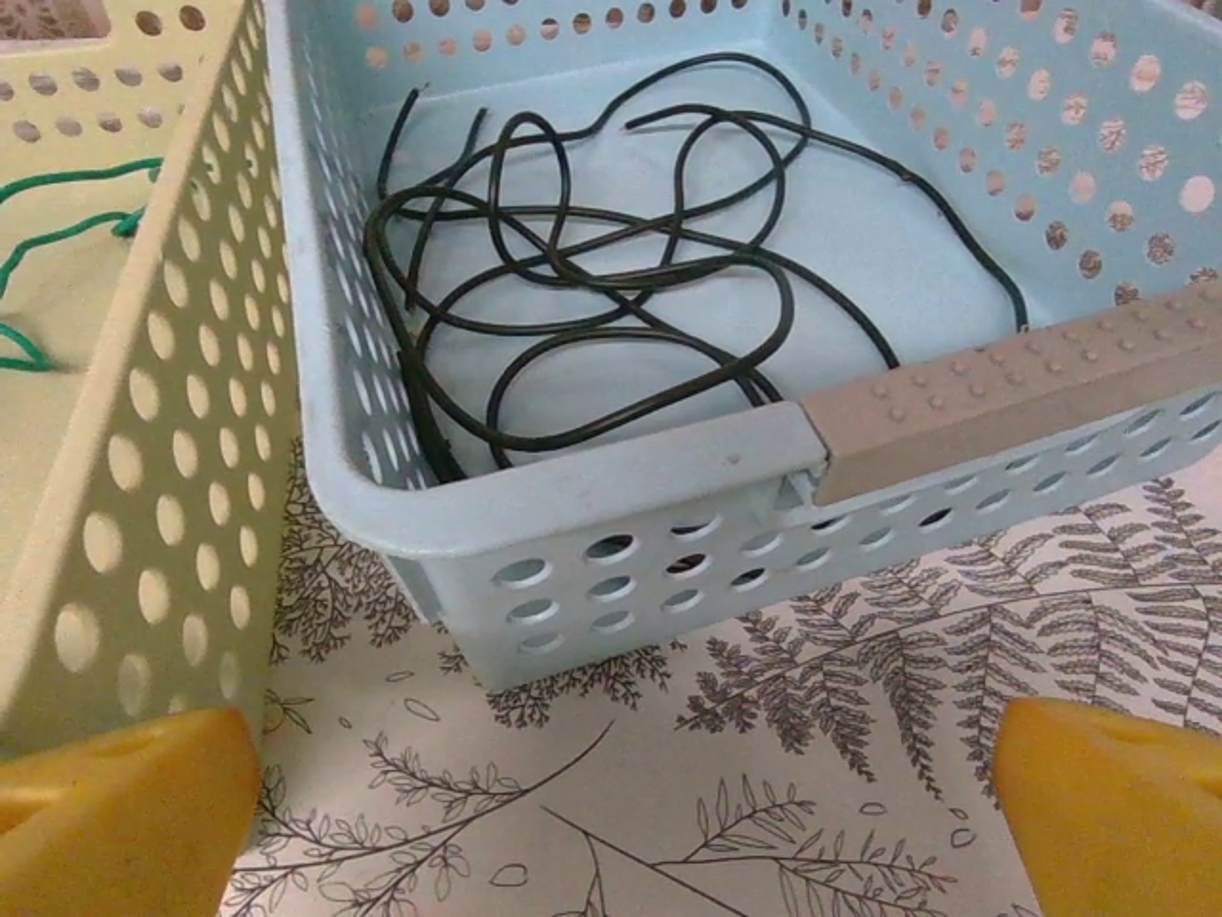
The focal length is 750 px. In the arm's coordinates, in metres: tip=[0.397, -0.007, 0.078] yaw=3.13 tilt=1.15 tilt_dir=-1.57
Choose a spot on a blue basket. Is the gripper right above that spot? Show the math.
Blue basket: at (571, 499)
Spot straight below the gripper: (634, 860)
Offset right in the image ≈ -0.005 m
Offset up in the image ≈ 0.023 m
Image right, in the arm's axes = (cos(yaw), sin(yaw)) = (cos(3.13), sin(3.13)) = (-1.000, 0.012)
Image up, in the arm's axes = (-sin(yaw), cos(yaw)) = (-0.012, -1.000)
Move = offset right * image right + offset up * image up = -0.005 * (-1.000, 0.012) + 0.023 * (-0.012, -1.000) = (0.005, -0.023) m
Target = tip + move = (0.397, -0.007) + (0.005, -0.023) = (0.402, -0.030) m
Distance to move = sqrt(0.005^2 + (-0.023)^2) = 0.024 m
Lined up (within 0.02 m)? 0.024 >= 0.02, so no
